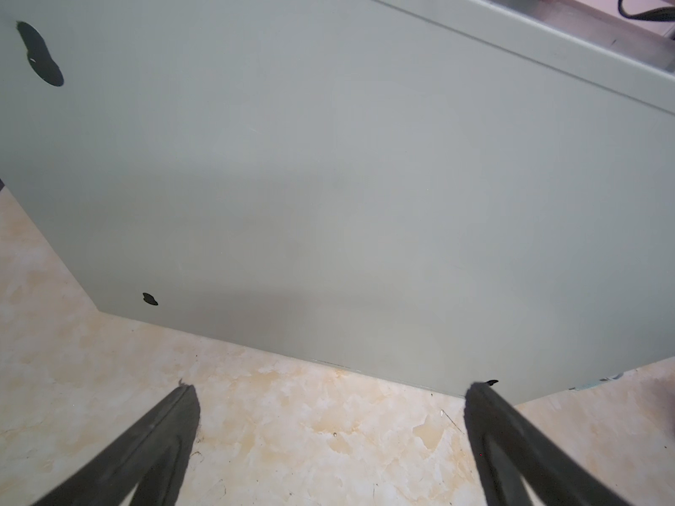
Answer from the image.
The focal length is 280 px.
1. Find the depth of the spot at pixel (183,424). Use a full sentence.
The spot at pixel (183,424) is at a depth of 0.088 m.
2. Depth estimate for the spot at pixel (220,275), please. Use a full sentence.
Along the camera's viewing axis, the spot at pixel (220,275) is 0.232 m out.
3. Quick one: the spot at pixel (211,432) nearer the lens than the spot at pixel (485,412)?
no
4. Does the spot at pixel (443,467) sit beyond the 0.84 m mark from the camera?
no
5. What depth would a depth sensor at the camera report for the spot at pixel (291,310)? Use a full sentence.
The camera sees the spot at pixel (291,310) at a depth of 0.263 m.
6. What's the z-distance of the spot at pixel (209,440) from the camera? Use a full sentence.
From the viewpoint of this photo, the spot at pixel (209,440) is 0.290 m away.
